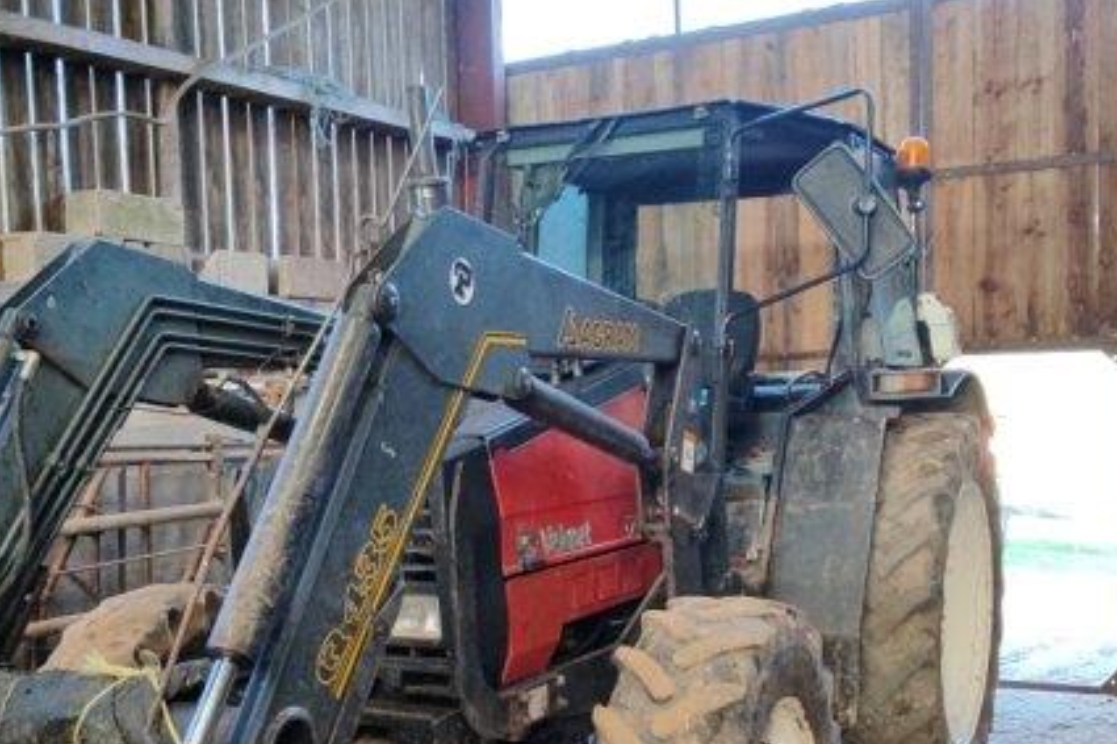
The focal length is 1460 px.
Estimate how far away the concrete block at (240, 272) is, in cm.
732.0
